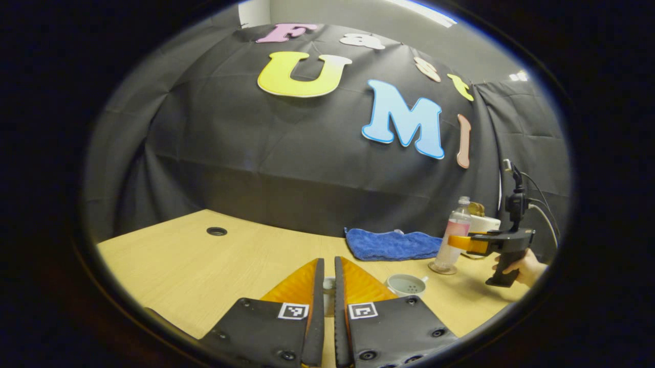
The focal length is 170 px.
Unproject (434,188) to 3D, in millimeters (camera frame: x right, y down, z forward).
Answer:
(438, 7, 567)

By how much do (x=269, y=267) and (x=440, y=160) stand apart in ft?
2.372

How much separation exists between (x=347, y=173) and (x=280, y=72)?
500mm

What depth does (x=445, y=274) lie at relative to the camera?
0.895 feet

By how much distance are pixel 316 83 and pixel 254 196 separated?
50.0 cm

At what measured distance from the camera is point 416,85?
538 mm

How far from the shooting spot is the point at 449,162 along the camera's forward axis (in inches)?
22.13

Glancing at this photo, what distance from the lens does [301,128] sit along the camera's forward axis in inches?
19.52

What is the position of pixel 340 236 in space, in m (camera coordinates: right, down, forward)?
(0.044, 0.195, 0.548)

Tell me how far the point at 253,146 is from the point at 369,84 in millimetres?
533

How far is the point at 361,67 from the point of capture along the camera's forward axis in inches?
20.62

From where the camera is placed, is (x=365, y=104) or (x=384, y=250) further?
(x=365, y=104)

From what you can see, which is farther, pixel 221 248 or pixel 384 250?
pixel 384 250

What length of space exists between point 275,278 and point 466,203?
44.3 cm

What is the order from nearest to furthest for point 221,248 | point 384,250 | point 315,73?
1. point 221,248
2. point 384,250
3. point 315,73

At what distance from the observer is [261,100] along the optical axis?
45.2 cm

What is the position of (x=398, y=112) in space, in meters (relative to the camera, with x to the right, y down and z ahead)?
(0.281, -0.337, 0.543)

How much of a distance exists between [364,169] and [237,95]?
55.4 cm

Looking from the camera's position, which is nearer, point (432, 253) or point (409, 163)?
point (432, 253)

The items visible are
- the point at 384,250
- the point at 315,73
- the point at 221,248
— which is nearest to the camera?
the point at 221,248

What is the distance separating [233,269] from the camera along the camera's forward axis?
0.217m

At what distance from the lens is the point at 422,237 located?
519 mm

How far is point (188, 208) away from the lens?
46.2 centimetres
